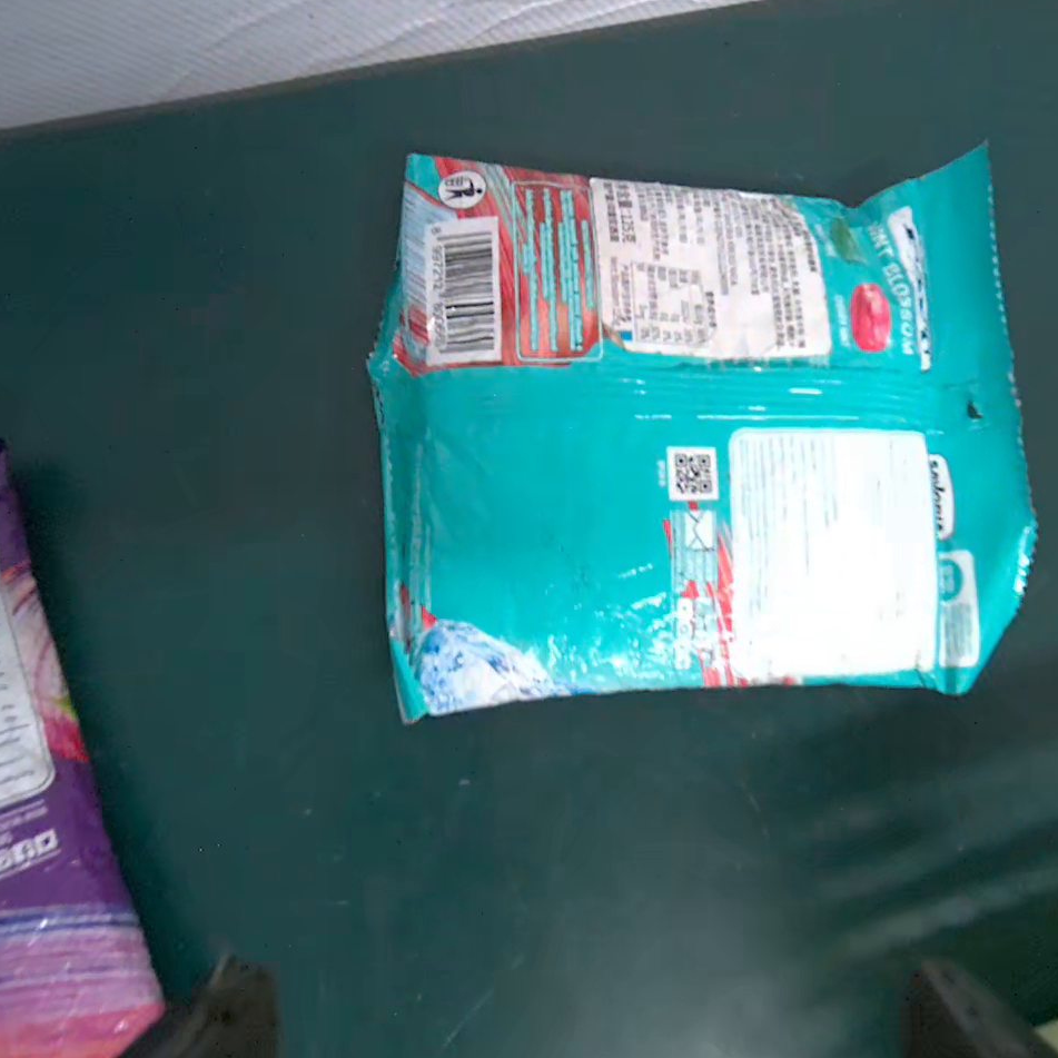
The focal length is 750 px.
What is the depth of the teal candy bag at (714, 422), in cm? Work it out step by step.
Actual size ≈ 16.8 cm
Edges: (382, 439), (1018, 408)
Size in the image = √((1018 - 382)² + (439 - 408)²) = 637 px
Depth = focal length × actual size / size in the image = 750 × 16.8 / 637 = 19.8 cm
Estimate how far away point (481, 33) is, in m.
0.207
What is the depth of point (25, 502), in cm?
18.2
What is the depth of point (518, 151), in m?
0.209
